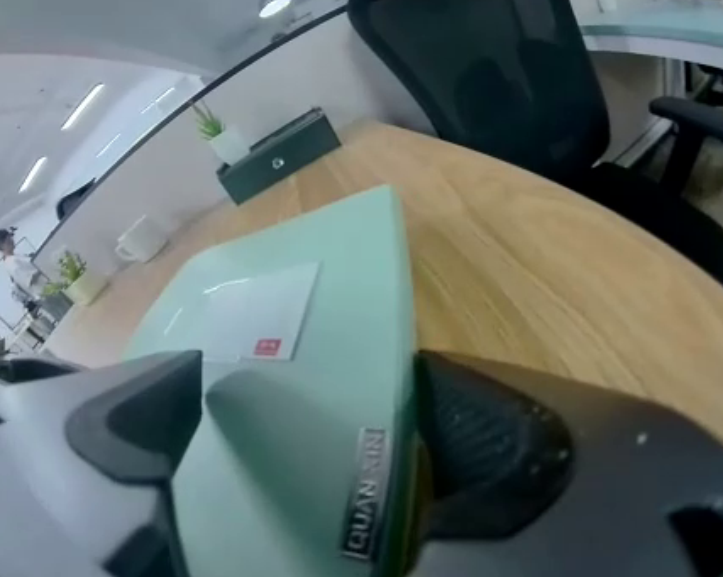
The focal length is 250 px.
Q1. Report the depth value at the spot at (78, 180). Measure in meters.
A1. 2.769 m.

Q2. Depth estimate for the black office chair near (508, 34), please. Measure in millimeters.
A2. 326 mm.

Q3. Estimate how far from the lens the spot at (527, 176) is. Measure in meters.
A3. 0.177 m.

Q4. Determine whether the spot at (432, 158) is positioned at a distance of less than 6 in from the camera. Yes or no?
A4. No.

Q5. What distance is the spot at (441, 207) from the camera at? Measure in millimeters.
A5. 198 mm.

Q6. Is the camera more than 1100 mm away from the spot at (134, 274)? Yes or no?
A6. No.

